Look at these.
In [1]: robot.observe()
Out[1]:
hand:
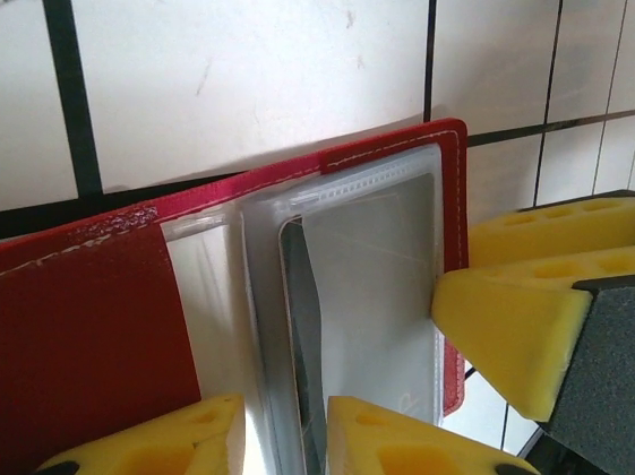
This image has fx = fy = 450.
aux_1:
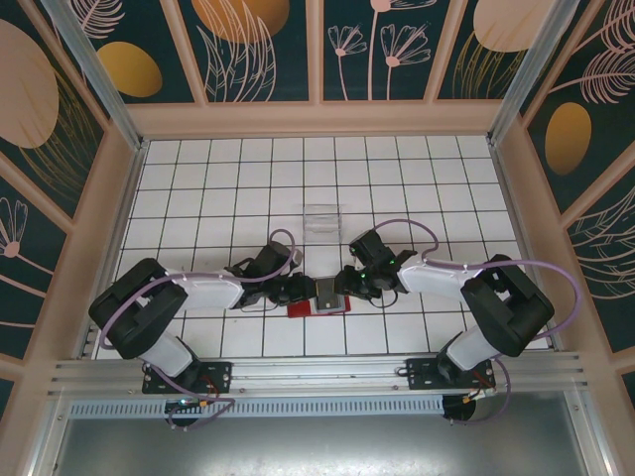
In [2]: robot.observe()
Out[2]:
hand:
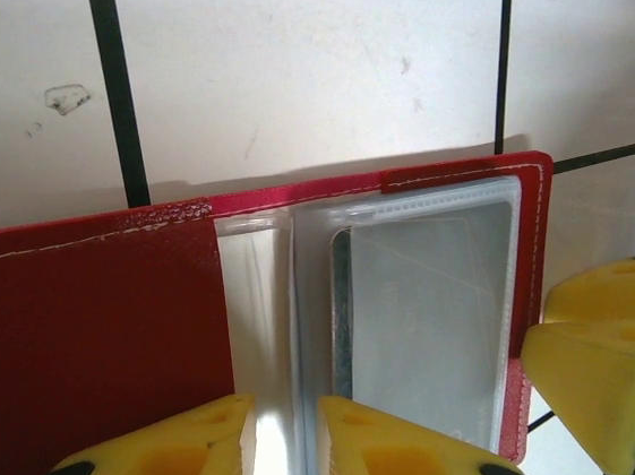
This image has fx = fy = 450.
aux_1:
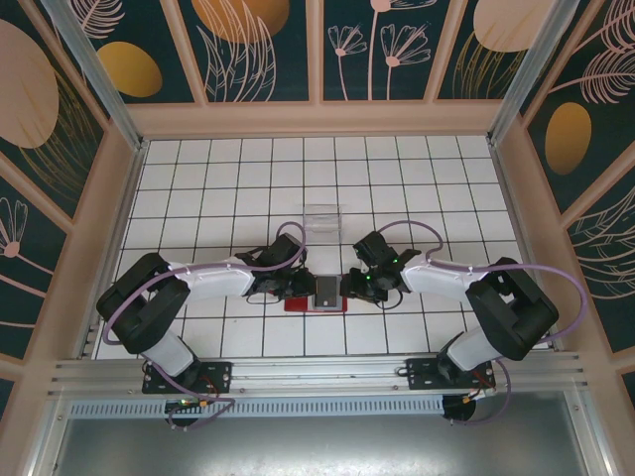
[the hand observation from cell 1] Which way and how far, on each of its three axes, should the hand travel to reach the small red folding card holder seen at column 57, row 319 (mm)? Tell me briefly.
You'd move 35 mm left, 33 mm up and 13 mm back.
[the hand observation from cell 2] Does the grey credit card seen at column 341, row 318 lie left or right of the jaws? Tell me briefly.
For the grey credit card seen at column 341, row 318, it's right.
